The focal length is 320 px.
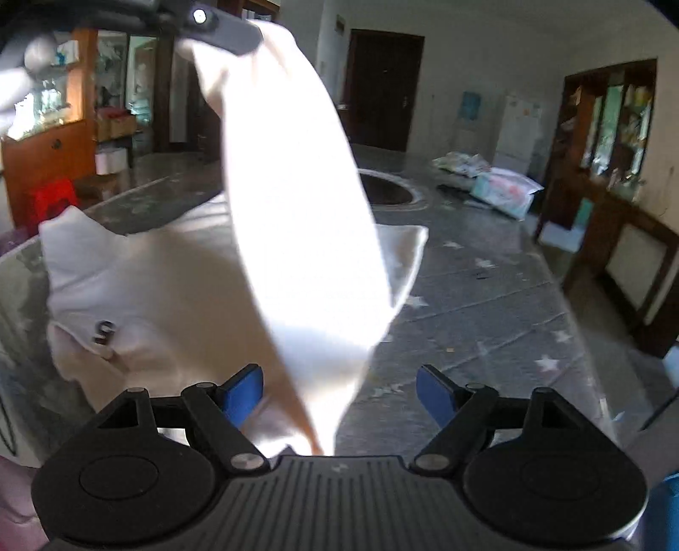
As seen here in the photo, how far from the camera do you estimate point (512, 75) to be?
9.789 ft

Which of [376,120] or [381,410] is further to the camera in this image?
[376,120]

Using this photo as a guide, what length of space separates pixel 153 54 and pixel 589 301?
607.9 centimetres

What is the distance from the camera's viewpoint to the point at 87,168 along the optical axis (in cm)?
152.1

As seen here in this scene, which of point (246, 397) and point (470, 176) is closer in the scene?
point (246, 397)

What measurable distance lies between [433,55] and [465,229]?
4365 millimetres

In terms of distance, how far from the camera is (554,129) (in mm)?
3151

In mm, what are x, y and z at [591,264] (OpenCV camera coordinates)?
(2214, -255, 2098)

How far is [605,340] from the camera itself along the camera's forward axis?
1366mm

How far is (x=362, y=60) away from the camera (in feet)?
11.97

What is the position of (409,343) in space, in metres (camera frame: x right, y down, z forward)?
(0.052, 0.037, 0.225)

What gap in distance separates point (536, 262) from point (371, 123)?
450.3cm

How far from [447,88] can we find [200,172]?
4.24 m

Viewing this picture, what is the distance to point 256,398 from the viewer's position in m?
0.11

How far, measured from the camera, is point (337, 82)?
3704 millimetres

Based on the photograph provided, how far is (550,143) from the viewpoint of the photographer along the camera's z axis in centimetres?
328.2

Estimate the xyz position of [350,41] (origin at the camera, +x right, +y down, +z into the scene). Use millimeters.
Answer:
(166, -3650, 3479)

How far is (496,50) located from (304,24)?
8.308 feet

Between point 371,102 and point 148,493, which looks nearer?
point 148,493

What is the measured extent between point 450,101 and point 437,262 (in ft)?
14.26

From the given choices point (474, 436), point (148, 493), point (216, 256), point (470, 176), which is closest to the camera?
point (148, 493)

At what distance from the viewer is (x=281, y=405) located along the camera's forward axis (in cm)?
14.7

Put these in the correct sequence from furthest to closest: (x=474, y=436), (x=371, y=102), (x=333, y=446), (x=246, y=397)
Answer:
(x=371, y=102), (x=333, y=446), (x=246, y=397), (x=474, y=436)
